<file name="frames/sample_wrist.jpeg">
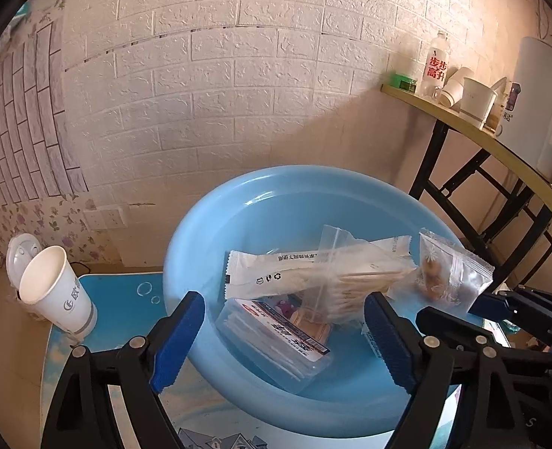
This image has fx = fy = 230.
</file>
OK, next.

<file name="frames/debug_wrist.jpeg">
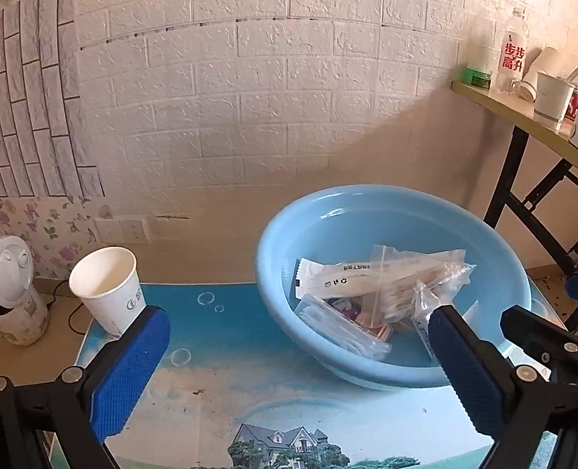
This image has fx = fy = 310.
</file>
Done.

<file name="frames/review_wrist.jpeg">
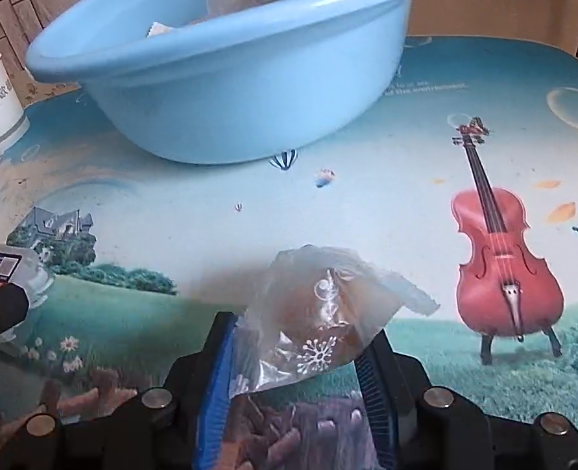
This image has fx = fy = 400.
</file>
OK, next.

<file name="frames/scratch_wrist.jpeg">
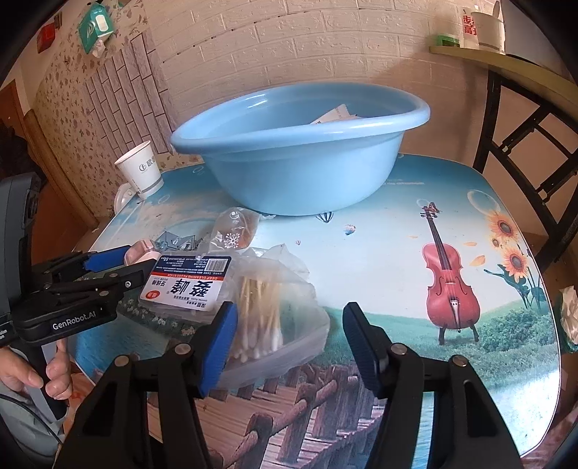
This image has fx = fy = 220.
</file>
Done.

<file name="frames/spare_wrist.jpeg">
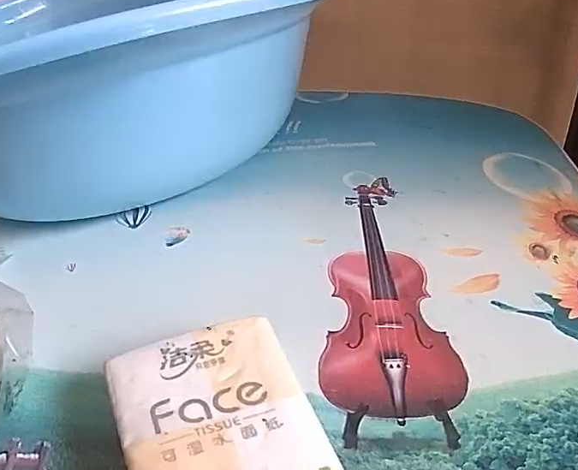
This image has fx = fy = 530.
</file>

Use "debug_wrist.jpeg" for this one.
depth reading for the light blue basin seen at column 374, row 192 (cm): 35
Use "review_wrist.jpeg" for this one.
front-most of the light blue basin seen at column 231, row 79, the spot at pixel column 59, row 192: light blue basin seen at column 231, row 79
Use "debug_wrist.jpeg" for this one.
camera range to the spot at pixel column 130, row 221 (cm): 80
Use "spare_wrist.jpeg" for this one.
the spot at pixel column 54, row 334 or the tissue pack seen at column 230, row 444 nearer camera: tissue pack seen at column 230, row 444
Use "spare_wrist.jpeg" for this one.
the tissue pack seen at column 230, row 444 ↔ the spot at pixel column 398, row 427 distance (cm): 5
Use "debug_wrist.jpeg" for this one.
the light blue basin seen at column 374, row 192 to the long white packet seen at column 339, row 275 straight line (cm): 11
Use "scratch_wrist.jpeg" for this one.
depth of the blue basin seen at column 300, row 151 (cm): 13
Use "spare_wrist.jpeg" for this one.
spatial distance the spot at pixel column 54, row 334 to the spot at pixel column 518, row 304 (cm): 17
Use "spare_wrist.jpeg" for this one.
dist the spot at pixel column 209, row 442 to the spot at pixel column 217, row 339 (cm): 3
